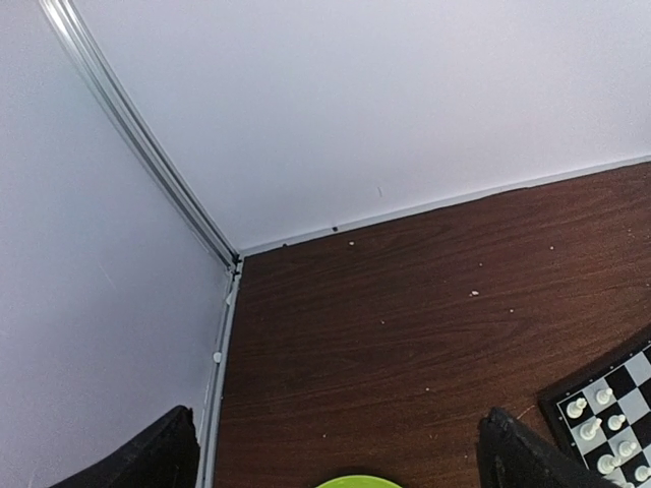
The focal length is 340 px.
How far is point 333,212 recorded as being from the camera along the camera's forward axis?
0.59 metres

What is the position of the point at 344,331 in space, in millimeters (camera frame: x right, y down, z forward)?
(13, 104, 450)

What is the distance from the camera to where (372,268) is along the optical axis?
506 millimetres

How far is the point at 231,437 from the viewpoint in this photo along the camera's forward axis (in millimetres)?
391

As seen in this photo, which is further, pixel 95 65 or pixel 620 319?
pixel 95 65

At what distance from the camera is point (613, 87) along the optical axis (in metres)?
0.39

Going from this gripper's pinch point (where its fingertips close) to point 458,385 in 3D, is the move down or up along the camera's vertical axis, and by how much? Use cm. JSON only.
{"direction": "down", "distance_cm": 9.6}

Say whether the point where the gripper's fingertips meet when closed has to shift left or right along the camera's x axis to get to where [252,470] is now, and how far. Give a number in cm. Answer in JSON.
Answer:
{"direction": "left", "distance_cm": 10.1}

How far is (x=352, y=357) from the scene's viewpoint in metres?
0.42

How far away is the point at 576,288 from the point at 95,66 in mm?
709

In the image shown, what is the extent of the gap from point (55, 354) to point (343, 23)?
492 mm

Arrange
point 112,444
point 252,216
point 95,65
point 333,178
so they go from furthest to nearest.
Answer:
point 252,216 > point 333,178 > point 95,65 > point 112,444

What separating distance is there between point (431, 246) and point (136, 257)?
16.69 inches

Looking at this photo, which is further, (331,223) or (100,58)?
(331,223)

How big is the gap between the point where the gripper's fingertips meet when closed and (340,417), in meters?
0.31

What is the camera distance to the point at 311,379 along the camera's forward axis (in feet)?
1.37

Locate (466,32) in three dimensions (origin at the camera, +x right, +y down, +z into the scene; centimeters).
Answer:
(17.1, -28.8, 35.9)

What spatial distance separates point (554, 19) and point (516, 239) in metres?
0.33

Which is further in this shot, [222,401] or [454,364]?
[222,401]

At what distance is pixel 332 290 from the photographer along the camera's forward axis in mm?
505

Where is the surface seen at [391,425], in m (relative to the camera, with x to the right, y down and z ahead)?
(0.063, 0.191, 0.347)

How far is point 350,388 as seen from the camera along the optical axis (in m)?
0.39

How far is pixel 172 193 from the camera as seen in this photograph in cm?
51.0

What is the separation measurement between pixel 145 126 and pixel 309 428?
1.561 ft

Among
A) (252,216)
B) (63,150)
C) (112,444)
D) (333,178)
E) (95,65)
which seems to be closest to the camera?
(112,444)

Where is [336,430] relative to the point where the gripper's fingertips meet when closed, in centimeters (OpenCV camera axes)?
(0.1, 15.1, 26.9)

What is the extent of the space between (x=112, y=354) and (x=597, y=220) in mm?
693
